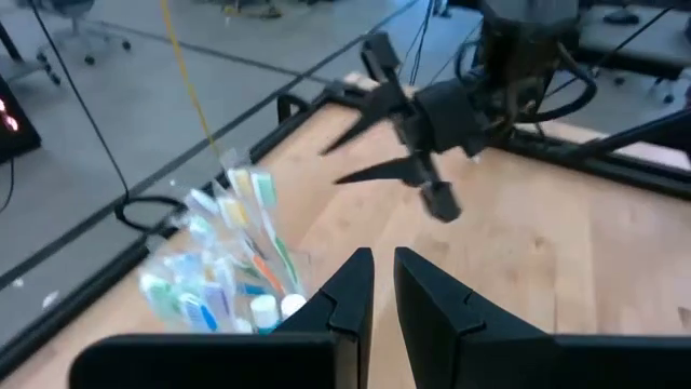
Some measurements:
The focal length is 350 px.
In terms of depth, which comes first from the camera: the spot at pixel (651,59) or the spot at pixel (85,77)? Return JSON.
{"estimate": "spot at pixel (651,59)"}
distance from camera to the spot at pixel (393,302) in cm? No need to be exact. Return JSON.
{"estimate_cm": 42}
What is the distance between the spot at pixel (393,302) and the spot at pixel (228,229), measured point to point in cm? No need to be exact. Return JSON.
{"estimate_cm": 22}
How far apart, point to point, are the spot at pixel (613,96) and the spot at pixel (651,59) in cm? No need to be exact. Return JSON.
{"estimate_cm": 223}
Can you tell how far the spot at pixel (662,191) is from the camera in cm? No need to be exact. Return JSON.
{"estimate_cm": 59}
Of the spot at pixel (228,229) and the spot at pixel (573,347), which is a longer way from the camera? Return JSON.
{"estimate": "spot at pixel (228,229)"}
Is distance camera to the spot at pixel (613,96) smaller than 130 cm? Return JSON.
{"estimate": false}
